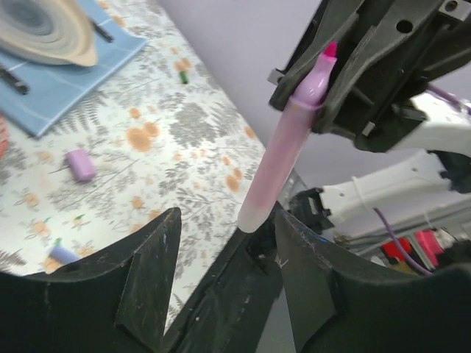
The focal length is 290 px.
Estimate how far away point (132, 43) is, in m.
0.569
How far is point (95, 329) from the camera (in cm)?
6.0
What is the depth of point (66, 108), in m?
0.392
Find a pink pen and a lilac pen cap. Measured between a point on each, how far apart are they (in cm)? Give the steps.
Pink pen: at (288, 139), depth ≈ 13.3 cm
Lilac pen cap: at (79, 161), depth ≈ 36.7 cm
Gap across the image ≈ 22.0 cm
Depth gap = 36.7 − 13.3 = 23.4 cm
Straight-line distance = √(gap across the image² + depth gap²) = √(22.0² + 23.4²) = 32.1 cm
